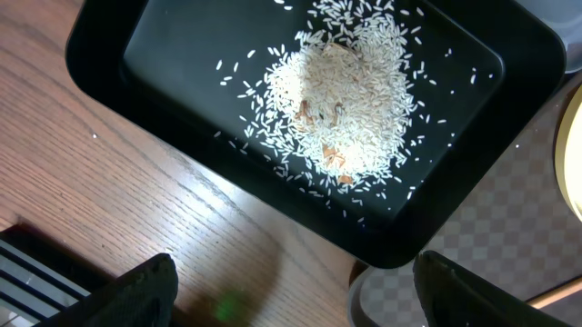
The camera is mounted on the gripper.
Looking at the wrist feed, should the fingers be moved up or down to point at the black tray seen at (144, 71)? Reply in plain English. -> It has to go up to point at the black tray.
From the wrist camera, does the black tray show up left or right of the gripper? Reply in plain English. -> Easy: left.
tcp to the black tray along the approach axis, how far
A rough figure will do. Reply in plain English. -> The black tray is 0.16 m ahead.
